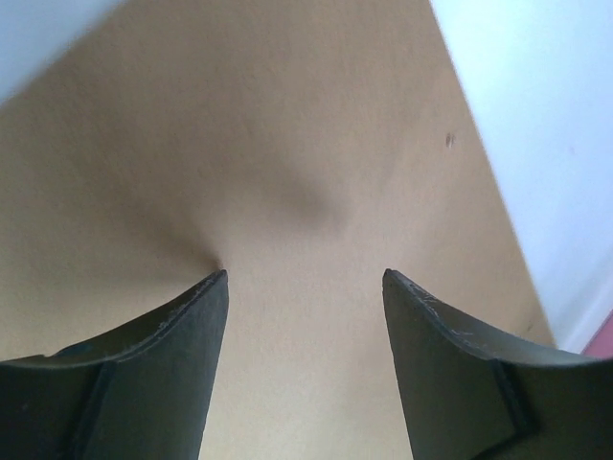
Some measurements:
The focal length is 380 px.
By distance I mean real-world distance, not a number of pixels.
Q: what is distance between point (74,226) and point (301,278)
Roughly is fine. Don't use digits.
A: Ninety-two millimetres
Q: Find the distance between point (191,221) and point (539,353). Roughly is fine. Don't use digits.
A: One hundred eighteen millimetres
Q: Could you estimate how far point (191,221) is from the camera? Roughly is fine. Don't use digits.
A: One hundred forty-three millimetres
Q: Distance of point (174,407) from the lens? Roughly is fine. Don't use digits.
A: Eighty-nine millimetres
